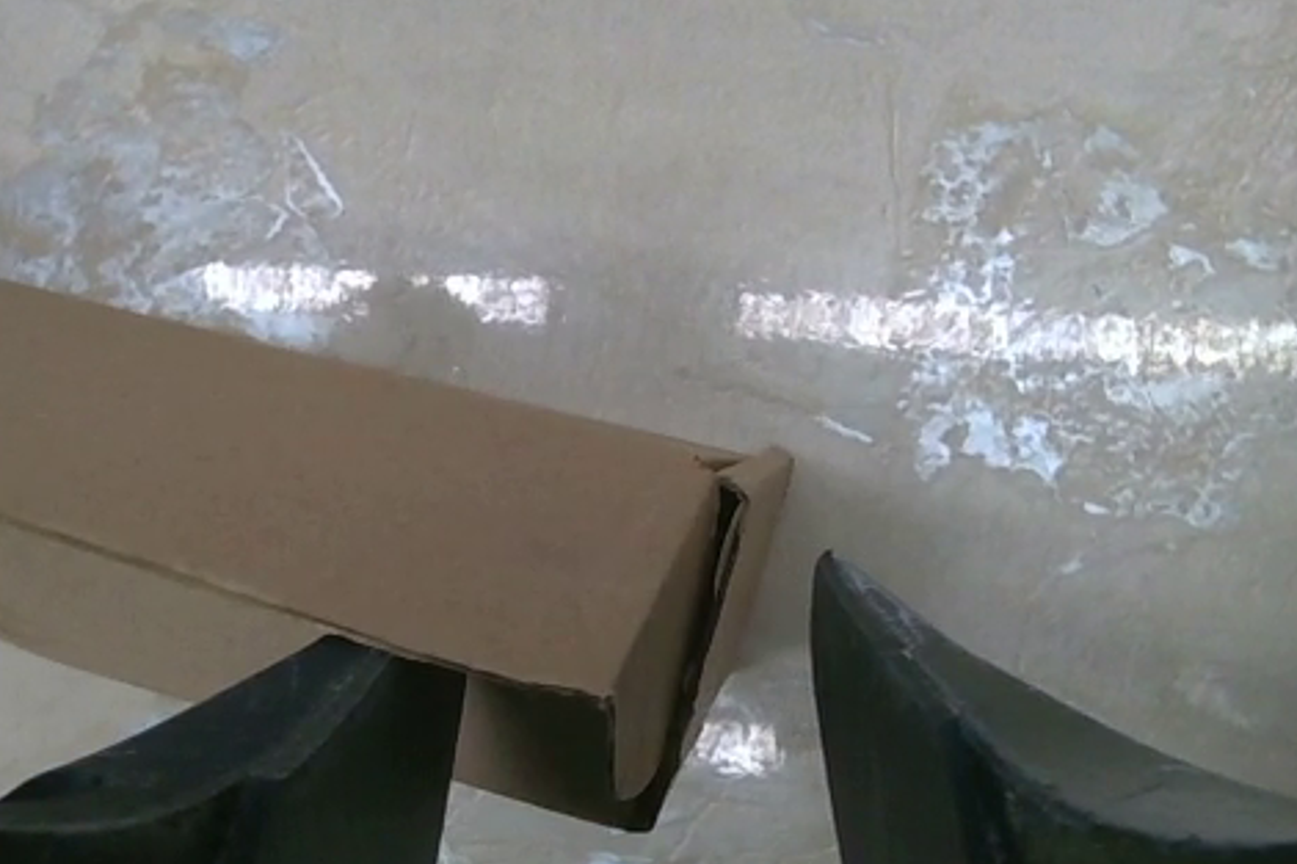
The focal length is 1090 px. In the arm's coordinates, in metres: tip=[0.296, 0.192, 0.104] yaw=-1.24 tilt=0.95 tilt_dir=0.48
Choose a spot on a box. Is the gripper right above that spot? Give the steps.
Box: at (153, 503)
Spot straight below the gripper: (632, 583)
Gap right in the image ≈ -0.057 m
Gap up in the image ≈ 0.010 m
Image right, in the arm's axes = (cos(yaw), sin(yaw)) = (cos(-1.24), sin(-1.24)) = (0.325, -0.946)
Image up, in the arm's axes = (-sin(yaw), cos(yaw)) = (0.946, 0.325)
Move = gap right × image right + gap up × image up = -0.057 × (0.325, -0.946) + 0.010 × (0.946, 0.325) = (-0.009, 0.057) m
New position = tip + move = (0.296, 0.192) + (-0.009, 0.057) = (0.287, 0.249) m
Length of the move = √((-0.009)² + 0.057²) = 0.058 m
Lined up (within 0.02 m)? 0.058 ≥ 0.02, so no
